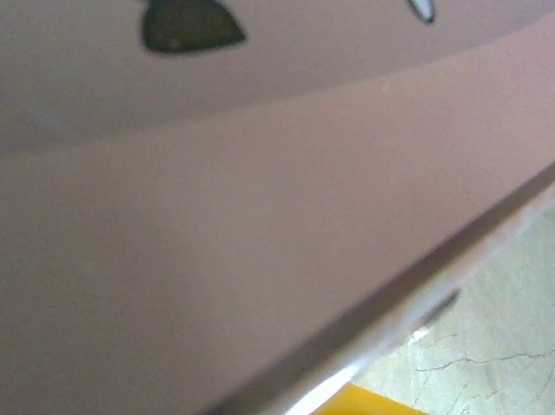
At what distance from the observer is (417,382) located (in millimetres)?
152

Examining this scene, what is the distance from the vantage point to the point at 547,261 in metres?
0.226

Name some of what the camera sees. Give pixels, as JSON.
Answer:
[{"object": "pink lid", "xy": [168, 223]}]

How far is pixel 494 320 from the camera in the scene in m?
0.187

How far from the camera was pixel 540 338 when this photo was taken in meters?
0.204

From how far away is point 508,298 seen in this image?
198 mm

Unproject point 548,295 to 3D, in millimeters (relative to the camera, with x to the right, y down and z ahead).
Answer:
(122, 40, 218)

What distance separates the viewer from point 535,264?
21.9 cm

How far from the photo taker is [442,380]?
0.524 ft

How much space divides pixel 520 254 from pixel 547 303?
2.7cm

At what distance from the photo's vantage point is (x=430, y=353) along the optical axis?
0.160 m

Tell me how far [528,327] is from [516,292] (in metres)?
0.015

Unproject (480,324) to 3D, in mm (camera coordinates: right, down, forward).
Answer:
(76, 45, 181)

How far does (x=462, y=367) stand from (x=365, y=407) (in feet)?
0.369
